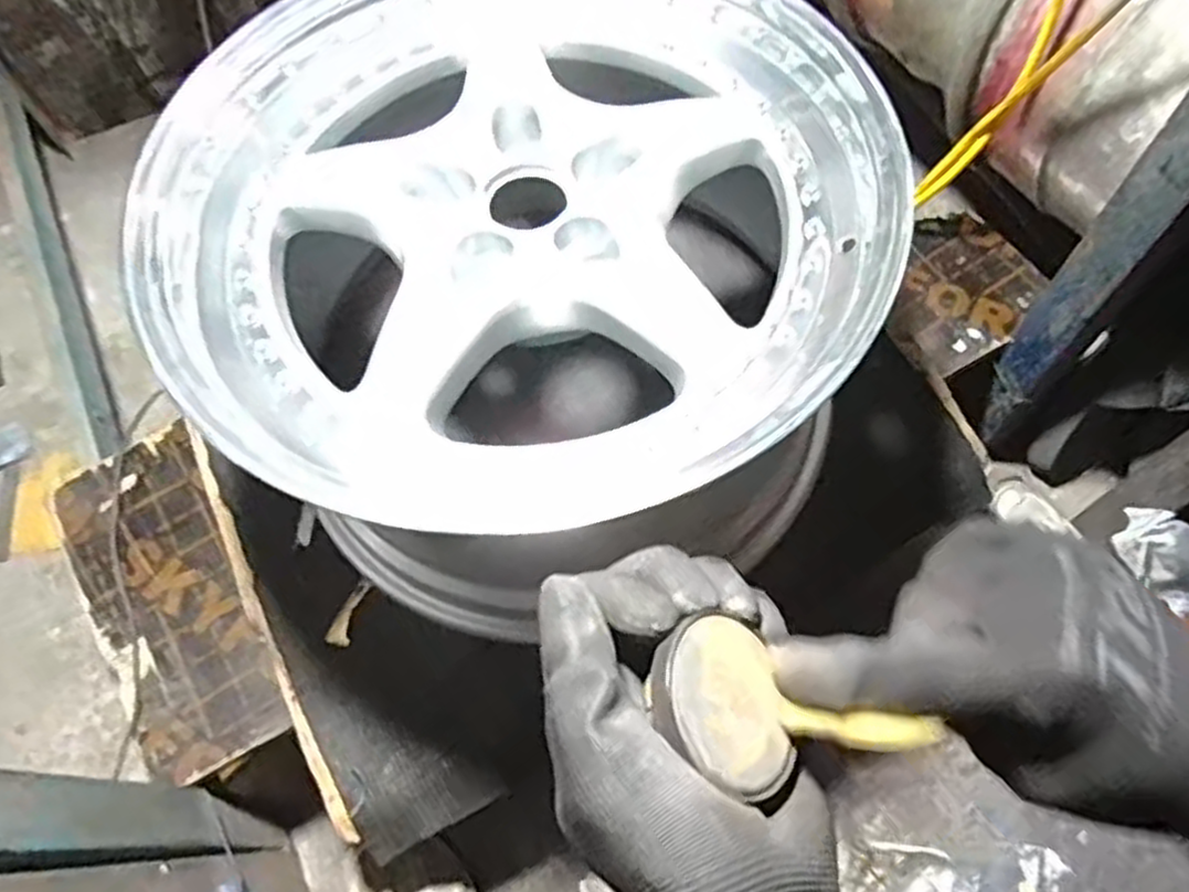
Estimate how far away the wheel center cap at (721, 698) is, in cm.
25.5
